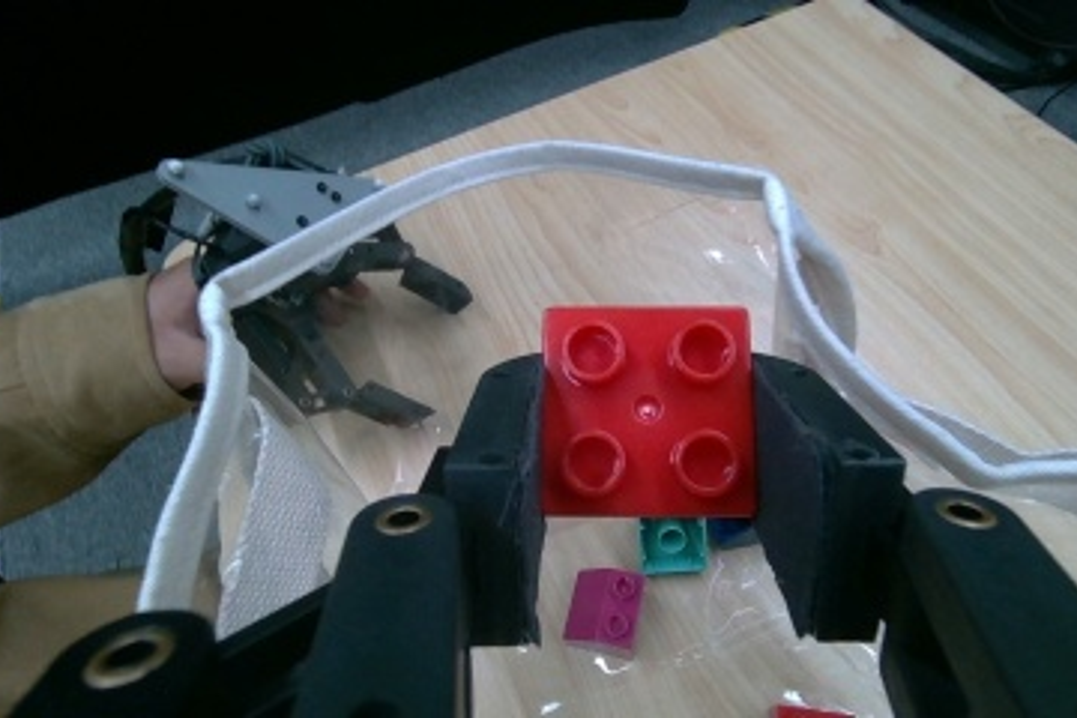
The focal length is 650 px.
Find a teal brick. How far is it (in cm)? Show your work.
Position in the image: (674, 545)
Opposite edges: (641, 547), (707, 547)
Span in the image = 707 - 641 = 66 px
True span ~ 3.1 cm
Depth = focal length * true span / span in the image = 650 * 3.1 / 66 = 30.5 cm
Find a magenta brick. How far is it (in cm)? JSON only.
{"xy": [602, 611], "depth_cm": 28.0}
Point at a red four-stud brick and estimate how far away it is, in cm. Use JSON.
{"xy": [647, 408], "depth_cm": 9.8}
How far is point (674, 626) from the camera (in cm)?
29.8
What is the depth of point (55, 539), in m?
1.061
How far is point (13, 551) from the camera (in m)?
1.051
